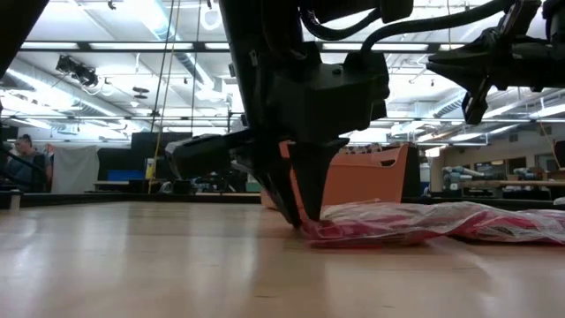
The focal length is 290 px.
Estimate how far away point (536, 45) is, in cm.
37.8
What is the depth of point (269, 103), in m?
0.187
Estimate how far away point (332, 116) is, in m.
0.158
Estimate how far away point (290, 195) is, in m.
0.230
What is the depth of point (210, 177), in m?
0.178
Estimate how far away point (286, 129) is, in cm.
22.4
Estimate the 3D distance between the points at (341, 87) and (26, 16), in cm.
40.2
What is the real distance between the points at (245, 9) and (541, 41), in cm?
43.0
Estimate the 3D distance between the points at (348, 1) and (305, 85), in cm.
7.1
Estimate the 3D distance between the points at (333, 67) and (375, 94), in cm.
3.7
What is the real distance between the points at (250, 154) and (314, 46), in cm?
9.1
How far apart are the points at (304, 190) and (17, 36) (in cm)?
39.2
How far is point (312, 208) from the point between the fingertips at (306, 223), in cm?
1.5
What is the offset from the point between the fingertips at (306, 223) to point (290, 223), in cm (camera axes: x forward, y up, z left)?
-0.5, 0.2, 1.4
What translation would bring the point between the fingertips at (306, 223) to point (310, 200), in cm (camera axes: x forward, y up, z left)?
0.0, 2.1, -0.3
